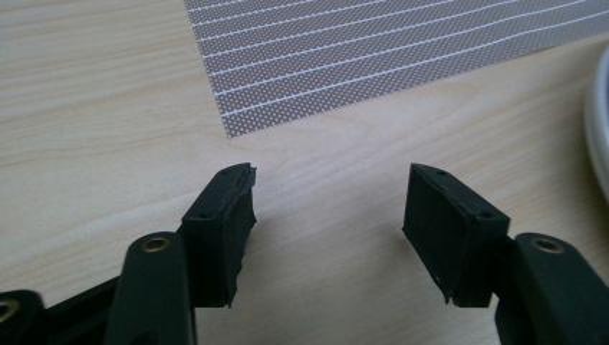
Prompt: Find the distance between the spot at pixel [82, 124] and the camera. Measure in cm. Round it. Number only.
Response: 13

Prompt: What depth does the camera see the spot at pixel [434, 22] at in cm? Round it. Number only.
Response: 17

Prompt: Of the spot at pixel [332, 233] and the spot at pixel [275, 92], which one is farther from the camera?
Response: spot at pixel [275, 92]

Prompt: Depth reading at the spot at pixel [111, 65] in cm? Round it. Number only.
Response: 15

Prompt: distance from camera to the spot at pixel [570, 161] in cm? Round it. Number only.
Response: 13

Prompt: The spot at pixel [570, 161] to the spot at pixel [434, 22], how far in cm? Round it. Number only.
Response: 10

